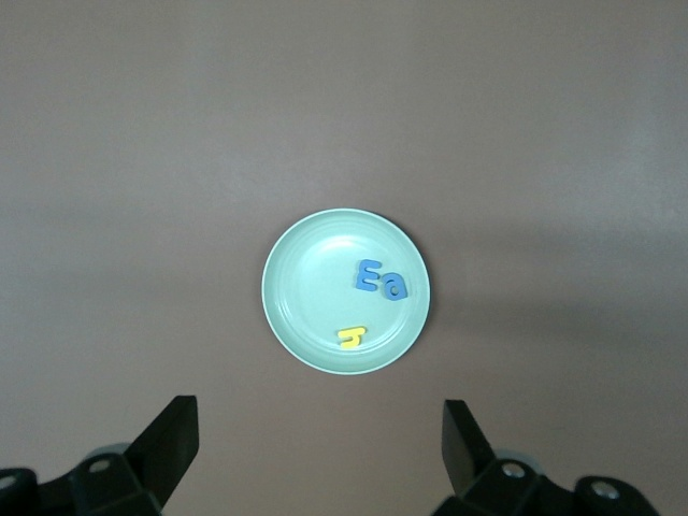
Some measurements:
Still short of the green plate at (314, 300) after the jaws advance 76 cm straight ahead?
no

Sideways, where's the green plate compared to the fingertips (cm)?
left by 3.1 cm

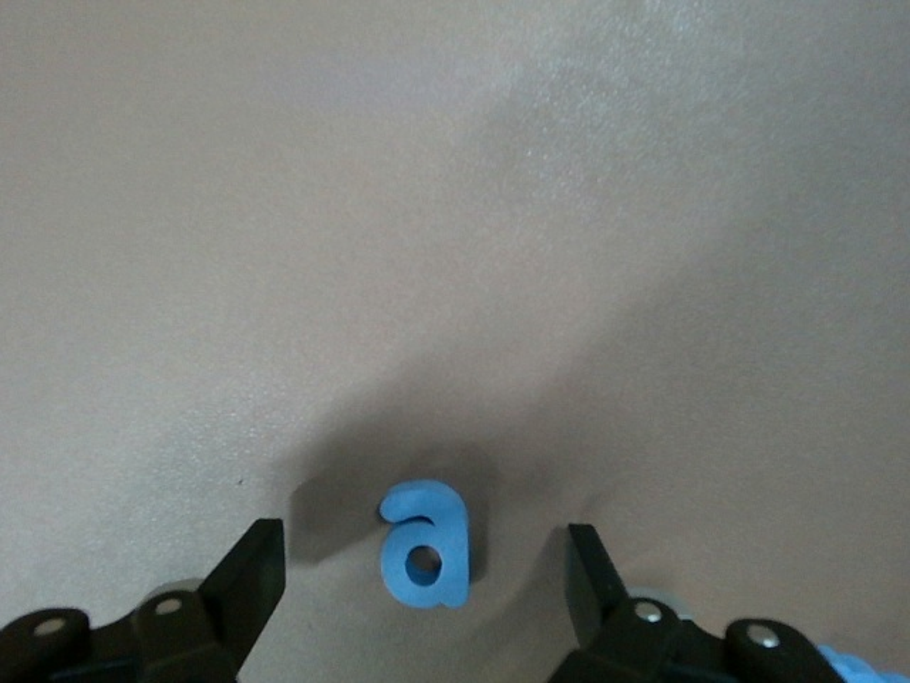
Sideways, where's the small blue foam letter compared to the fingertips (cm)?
right by 0.2 cm

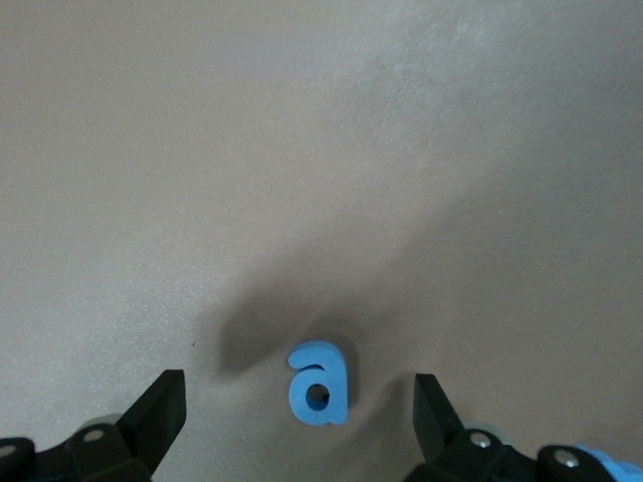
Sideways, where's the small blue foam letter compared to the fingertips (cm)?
right by 0.8 cm

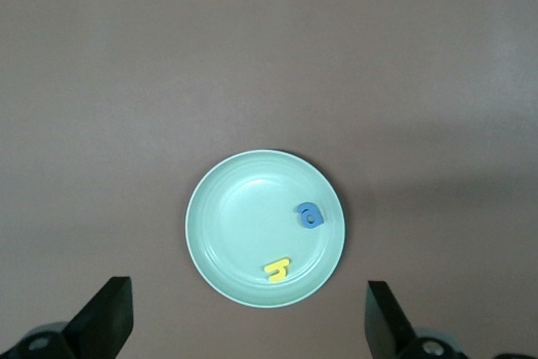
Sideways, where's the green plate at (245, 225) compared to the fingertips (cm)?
left by 2.8 cm

